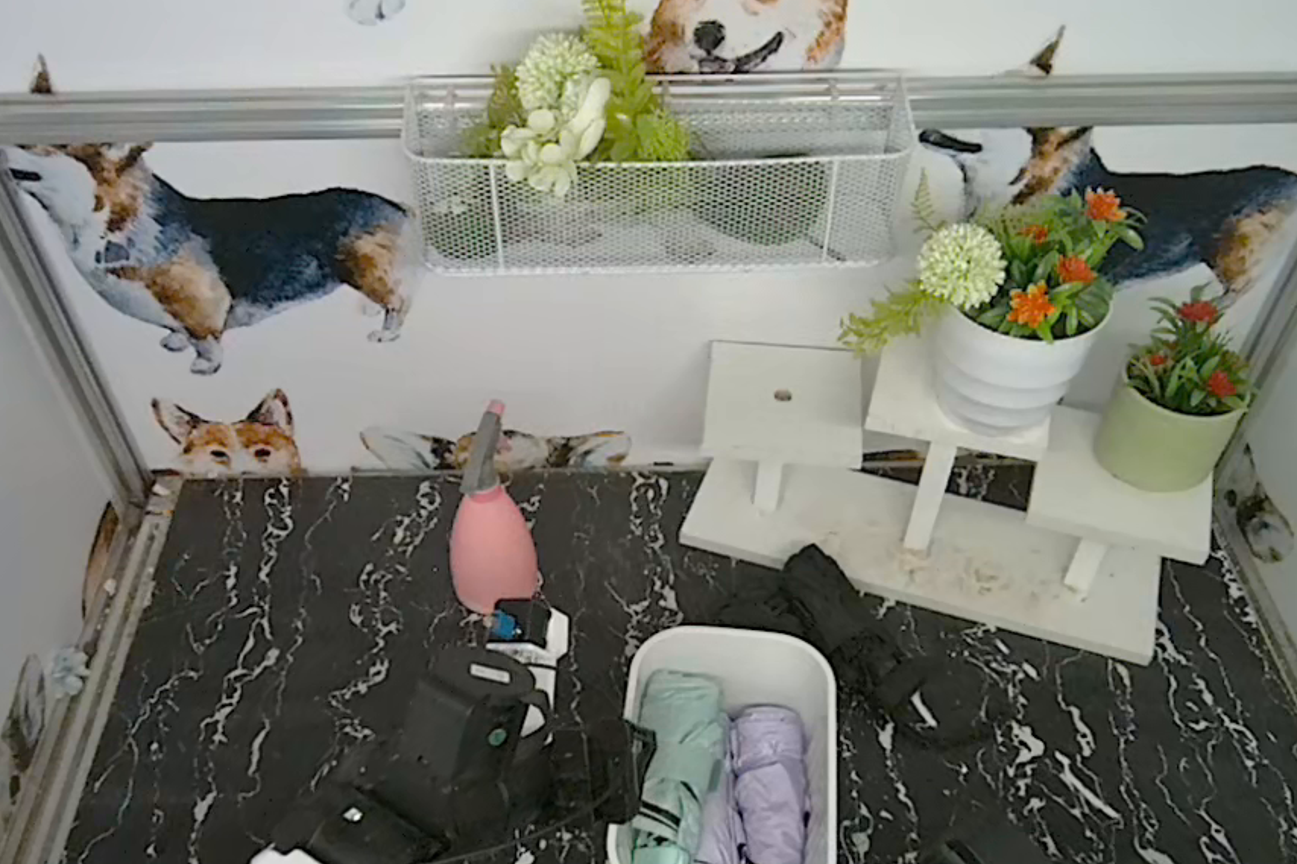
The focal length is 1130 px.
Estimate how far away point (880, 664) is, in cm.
103.6
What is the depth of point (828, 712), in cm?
88.6
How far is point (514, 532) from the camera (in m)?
1.079
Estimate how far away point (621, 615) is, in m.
1.126
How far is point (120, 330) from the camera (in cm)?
112.4
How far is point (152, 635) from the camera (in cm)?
111.6
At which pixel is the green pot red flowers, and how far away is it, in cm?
(1168, 415), 93.7 cm
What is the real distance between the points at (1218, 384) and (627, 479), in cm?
58.2
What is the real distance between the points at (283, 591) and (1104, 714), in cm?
80.3
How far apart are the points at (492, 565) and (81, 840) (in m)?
0.428
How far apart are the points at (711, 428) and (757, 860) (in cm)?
39.9
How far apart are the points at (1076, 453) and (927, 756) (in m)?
0.311
